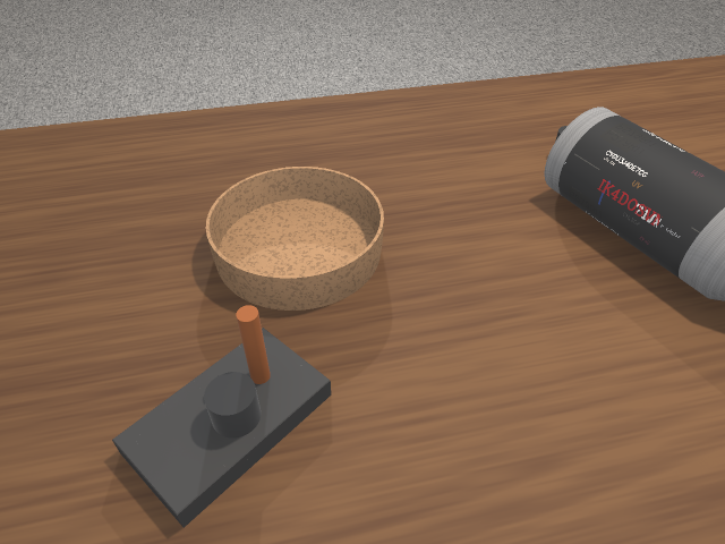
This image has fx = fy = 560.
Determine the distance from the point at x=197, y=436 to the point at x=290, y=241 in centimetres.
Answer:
About 16.5 centimetres
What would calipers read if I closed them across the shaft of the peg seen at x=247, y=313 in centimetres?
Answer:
About 1.1 centimetres
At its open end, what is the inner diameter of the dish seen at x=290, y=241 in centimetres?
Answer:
About 11.6 centimetres
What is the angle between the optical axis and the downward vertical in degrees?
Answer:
About 46 deg
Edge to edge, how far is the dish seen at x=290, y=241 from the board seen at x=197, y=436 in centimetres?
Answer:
About 2.6 centimetres
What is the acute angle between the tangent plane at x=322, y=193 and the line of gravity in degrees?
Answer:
About 4 deg
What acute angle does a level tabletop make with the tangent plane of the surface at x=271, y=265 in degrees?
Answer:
About 0 deg
